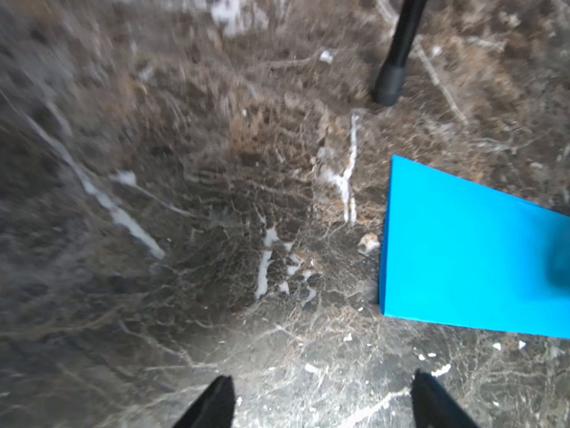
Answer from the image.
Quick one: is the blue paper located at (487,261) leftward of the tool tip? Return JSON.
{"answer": false}
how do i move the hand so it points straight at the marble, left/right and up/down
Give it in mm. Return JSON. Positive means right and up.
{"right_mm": -71, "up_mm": 75}
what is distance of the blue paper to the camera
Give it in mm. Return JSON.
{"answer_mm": 218}
